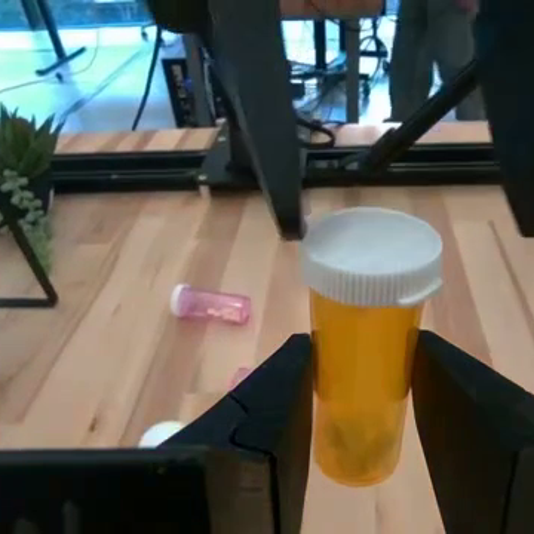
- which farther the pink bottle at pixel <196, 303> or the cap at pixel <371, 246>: the pink bottle
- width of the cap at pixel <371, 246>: 24 mm
